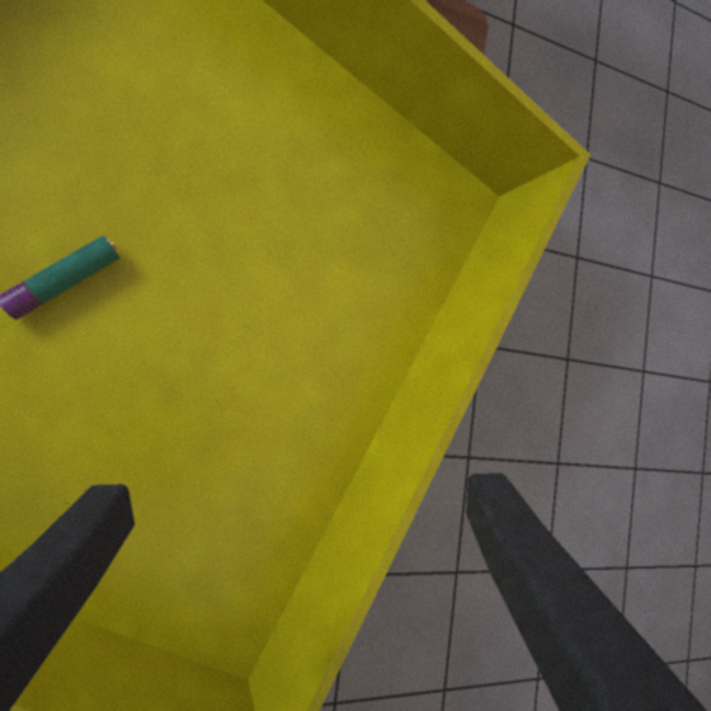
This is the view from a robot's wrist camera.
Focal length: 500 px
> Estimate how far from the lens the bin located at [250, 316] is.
22.0 cm
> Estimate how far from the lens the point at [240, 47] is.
21.9 cm
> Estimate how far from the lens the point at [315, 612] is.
19.9 cm
